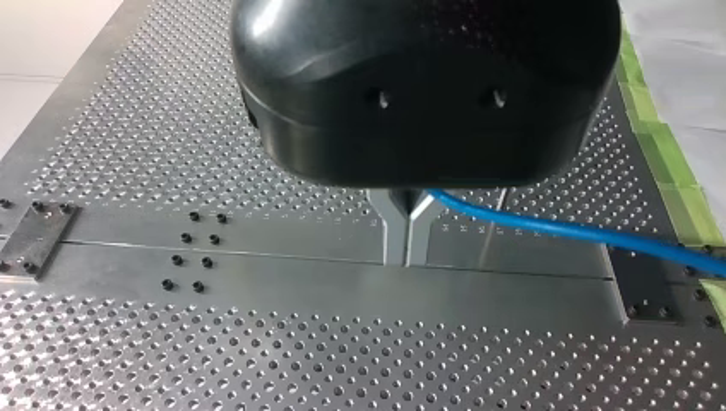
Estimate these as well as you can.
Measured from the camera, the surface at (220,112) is 0.697 m away.
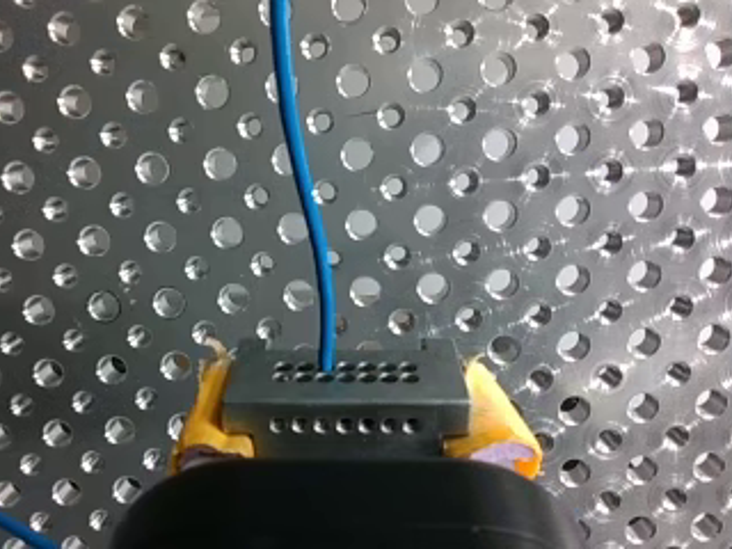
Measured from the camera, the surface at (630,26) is 0.193 m away.
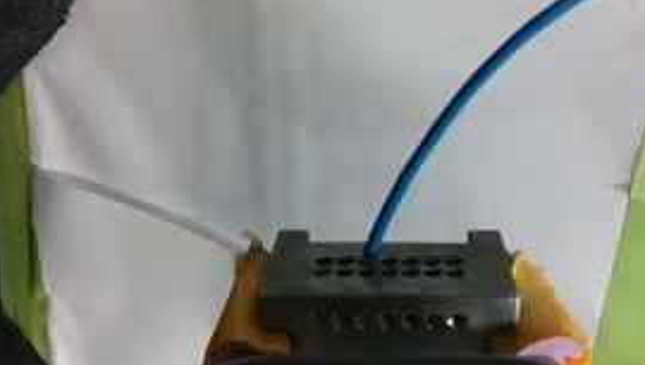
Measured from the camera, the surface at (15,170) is 0.514 m away.
